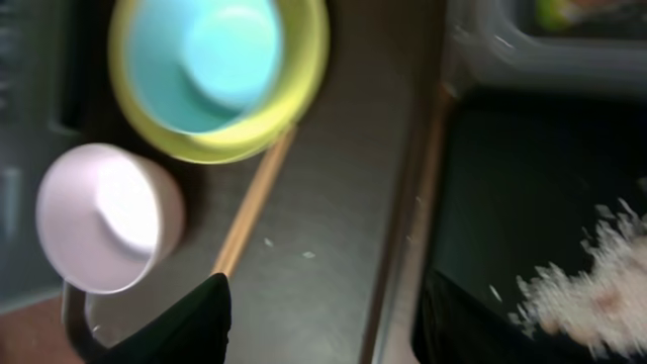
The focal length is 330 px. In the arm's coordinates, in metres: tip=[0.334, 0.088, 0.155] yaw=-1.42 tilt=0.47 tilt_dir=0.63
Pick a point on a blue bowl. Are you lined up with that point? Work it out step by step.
Blue bowl: pixel (205, 43)
Going straight down, the gripper lands at: (369, 222)
Gap right in the image ≈ -0.136 m
Gap up in the image ≈ 0.147 m
Image right, in the arm's axes = (cos(yaw), sin(yaw)) = (cos(-1.42), sin(-1.42)) = (0.150, -0.989)
Image up, in the arm's axes = (-sin(yaw), cos(yaw)) = (0.989, 0.150)
Move = gap right · image right + gap up · image up = -0.136 · (0.150, -0.989) + 0.147 · (0.989, 0.150) = (0.125, 0.157) m
New position = tip + move = (0.334, 0.088) + (0.125, 0.157) = (0.459, 0.245) m
Length of the move = √(0.125² + 0.157²) = 0.201 m
Lined up (within 0.02 m)? 0.201 ≥ 0.02, so no
